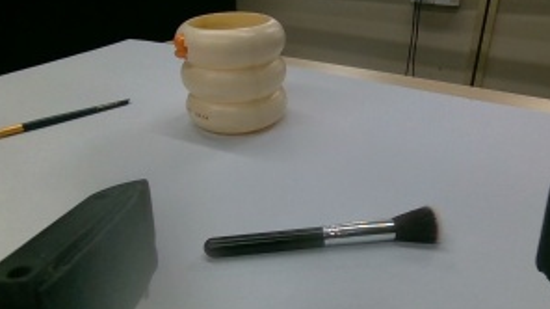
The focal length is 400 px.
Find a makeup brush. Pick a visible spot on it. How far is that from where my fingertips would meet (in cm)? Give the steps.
Where the fingertips would meet: pixel (341, 197), depth ~ 11.2 cm
Makeup brush: pixel (413, 228), depth ~ 25.5 cm
Forward = object depth - fingertip depth = 25.5 - 11.2 = 14.3 cm
Right of the fingertips ~ 5.7 cm
Down from the fingertips ~ 3.0 cm
Distance = sqrt(forward**2 + right**2 + down**2) = sqrt(14.3**2 + 5.7**2 + 3.0**2) = 15.7 cm
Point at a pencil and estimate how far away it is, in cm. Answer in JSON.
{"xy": [60, 118], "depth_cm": 42.1}
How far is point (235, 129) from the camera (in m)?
0.382
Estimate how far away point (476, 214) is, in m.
0.283
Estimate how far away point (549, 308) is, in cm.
21.4
